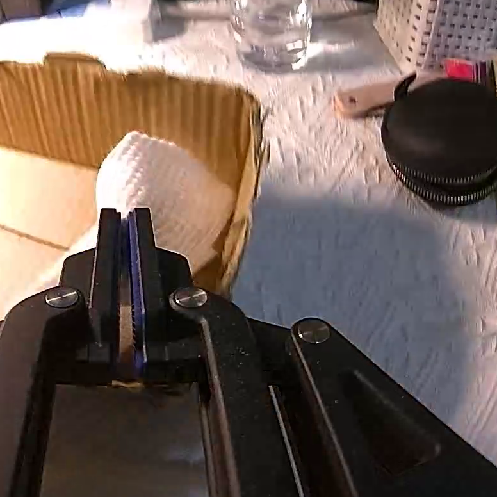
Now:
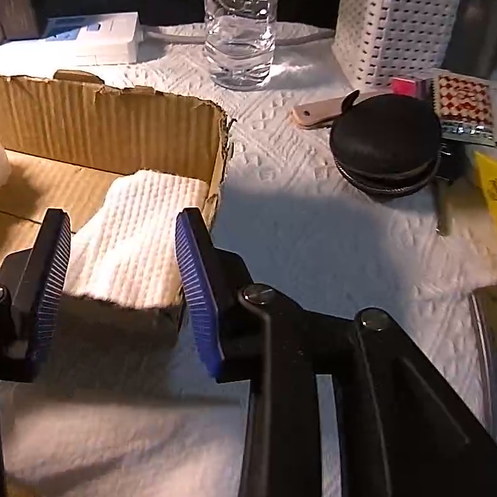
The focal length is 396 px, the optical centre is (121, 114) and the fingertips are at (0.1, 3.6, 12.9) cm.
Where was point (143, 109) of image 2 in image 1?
[152, 96]
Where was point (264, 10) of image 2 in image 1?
out of view
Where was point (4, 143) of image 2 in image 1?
out of view
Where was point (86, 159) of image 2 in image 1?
[87, 157]
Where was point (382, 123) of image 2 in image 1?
[440, 112]
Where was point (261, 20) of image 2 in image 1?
out of view
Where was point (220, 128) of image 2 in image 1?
[251, 119]
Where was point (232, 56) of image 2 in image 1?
[262, 33]
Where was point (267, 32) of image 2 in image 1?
[302, 4]
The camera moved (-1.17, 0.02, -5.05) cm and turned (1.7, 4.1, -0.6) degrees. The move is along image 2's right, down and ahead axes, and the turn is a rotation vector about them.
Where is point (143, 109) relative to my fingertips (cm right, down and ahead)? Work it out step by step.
Same point in image 1: (152, 96)
Lens distortion: small
With the camera's turn undone = (152, 96) rotated by (-1.7, -4.1, 0.6) degrees = (124, 108)
Disparity in x = 124 − 143 = -19 px
Pixels from centre = 124 − 121 = 3 px
Depth = (focal length × move right − pixels from centre × move ahead) ÷ disparity = (396 × (-1.17) − 3 × (-5.05)) ÷ (-19) = (-463.32 − (-15.15)) ÷ (-19) = -448.17 ÷ (-19) = 23.6 cm
Right of the camera = (x − centre x) × depth ÷ focal length = (143 − 121) × 23.6 ÷ 396 = 1.3 cm
Down from the camera = (y − centre y) × depth ÷ focal length = (109 − 114) × 23.6 ÷ 396 = -0.3 cm
From the fingertips = (right, down, depth) − fingertips = (1.3, -0.3, 23.6) − (0.1, 3.6, 12.9) = (1.2, -3.9, 10.7) cm
Would the fingertips close on that exact spot? no
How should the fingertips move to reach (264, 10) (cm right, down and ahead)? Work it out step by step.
Same point in image 1: out of view, so can't triangulate
Depth ≈ 29.6 cm
Right of the camera ≈ 11.4 cm
Down from the camera ≈ -8.4 cm
From the fingertips = (right, down, depth) − fingertips = (11.4, -8.4, 29.6) − (0.1, 3.6, 12.9) = (11.3, -12.0, 16.7) cm
Would the fingertips close on that exact spot? no
